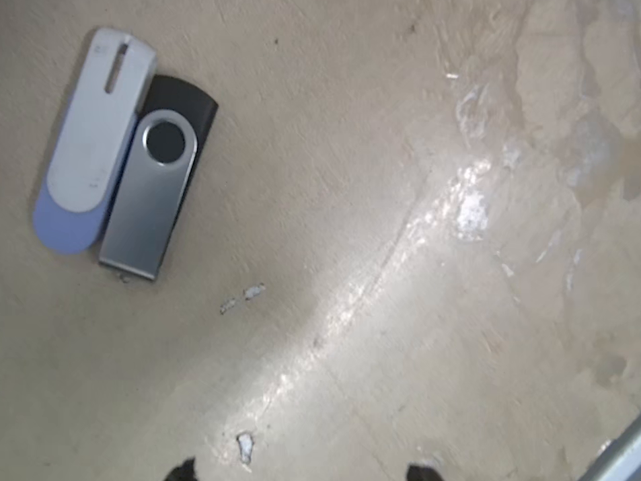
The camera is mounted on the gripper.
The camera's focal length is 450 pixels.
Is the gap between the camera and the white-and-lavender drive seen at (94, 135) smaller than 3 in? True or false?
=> false
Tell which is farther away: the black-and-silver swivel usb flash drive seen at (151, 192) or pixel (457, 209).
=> pixel (457, 209)
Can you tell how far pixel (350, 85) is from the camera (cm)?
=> 13.8 cm
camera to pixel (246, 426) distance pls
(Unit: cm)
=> 15.2 cm
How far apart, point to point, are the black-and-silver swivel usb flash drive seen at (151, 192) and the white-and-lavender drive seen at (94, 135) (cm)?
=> 2.0 cm
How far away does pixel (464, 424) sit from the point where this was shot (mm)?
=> 166 mm
